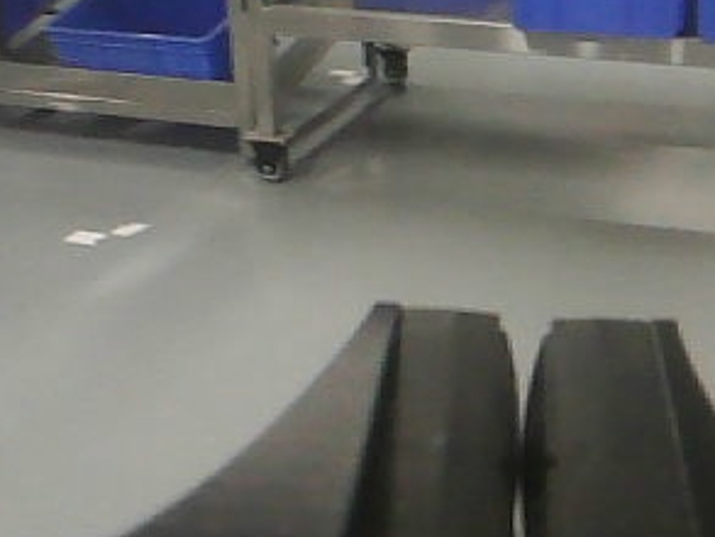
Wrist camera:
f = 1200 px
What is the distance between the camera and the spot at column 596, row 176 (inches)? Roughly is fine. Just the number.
98
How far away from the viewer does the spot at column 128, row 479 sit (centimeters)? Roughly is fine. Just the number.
169
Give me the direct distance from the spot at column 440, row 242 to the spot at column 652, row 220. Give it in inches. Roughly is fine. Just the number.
16
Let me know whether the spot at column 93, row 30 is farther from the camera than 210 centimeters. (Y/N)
Y
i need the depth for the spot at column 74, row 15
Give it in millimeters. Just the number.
2681
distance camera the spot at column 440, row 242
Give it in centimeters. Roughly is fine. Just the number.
226
